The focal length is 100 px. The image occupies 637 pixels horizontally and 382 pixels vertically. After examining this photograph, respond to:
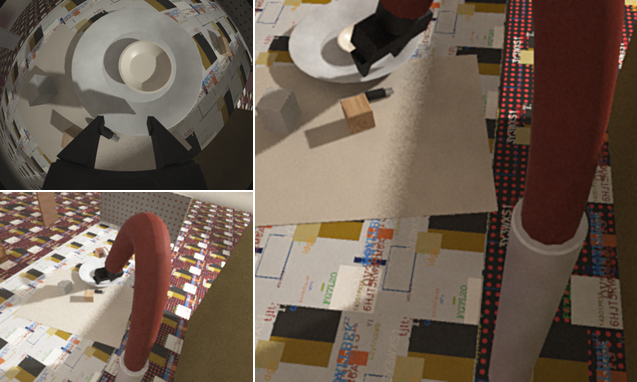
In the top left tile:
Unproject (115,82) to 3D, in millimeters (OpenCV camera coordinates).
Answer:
(-15, -18, 138)

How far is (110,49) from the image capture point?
0.447 ft

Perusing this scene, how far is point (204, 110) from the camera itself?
140mm

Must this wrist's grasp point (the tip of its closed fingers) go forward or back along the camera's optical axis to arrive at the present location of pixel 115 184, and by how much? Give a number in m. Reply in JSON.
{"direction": "back", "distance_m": 0.081}

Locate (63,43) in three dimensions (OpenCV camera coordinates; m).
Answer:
(-0.126, -0.103, 0.142)

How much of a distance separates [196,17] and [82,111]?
329mm

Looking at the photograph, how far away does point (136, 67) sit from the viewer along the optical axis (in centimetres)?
13.2

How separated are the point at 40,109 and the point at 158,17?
0.970 ft

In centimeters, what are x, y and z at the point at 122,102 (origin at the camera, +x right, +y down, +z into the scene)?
(-0.5, 1.1, 13.7)

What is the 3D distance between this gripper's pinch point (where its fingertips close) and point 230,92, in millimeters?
263

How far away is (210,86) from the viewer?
137 mm

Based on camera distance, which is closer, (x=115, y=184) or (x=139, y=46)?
(x=115, y=184)

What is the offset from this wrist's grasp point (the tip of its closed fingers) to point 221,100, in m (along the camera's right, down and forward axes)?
(0.212, -0.019, 0.021)

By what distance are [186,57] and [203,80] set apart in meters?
0.060

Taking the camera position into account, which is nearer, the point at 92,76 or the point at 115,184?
the point at 115,184

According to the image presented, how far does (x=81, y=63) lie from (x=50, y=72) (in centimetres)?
9.0

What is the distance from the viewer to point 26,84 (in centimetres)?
15.0

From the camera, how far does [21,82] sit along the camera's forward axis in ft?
0.499

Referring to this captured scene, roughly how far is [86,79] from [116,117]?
0.228 feet

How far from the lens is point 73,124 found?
0.147 metres

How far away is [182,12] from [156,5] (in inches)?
2.53

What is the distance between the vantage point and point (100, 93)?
0.133 meters

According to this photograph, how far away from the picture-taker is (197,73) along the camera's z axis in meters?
0.118

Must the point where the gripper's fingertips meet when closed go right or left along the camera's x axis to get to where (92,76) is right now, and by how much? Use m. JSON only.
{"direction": "left", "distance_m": 0.049}
